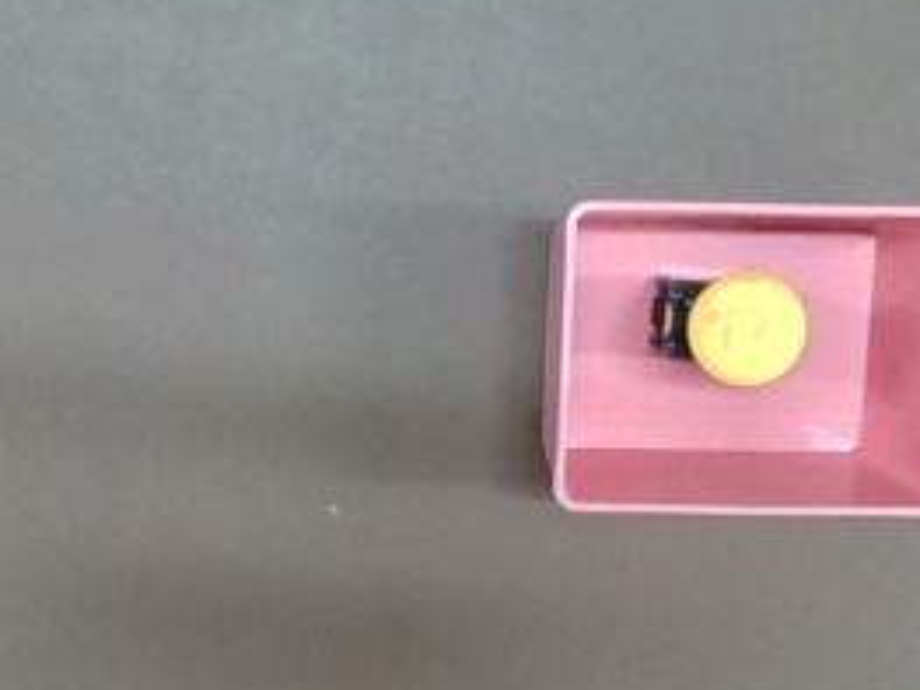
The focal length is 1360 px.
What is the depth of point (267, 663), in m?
0.565
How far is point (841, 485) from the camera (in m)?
0.508
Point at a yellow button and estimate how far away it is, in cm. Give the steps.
Pixel: (750, 323)
Endpoints: (690, 314), (802, 342)
Apparent size = sqrt((802 - 690)^2 + (342 - 314)^2) = 115 px
Real size ≈ 3.9 cm
Distance from the camera = focal length * real size / apparent size = 1360 * 3.9 / 115 = 46.1 cm
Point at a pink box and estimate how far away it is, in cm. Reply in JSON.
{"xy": [858, 436], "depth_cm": 54.2}
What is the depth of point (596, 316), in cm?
53.8
